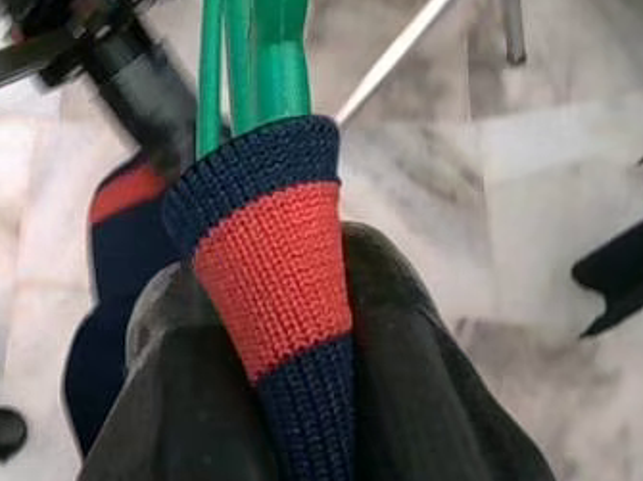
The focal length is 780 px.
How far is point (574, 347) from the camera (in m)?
1.046
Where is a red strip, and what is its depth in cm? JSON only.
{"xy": [269, 265], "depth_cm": 6.3}
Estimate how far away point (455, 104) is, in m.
1.173
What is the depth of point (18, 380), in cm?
94.8
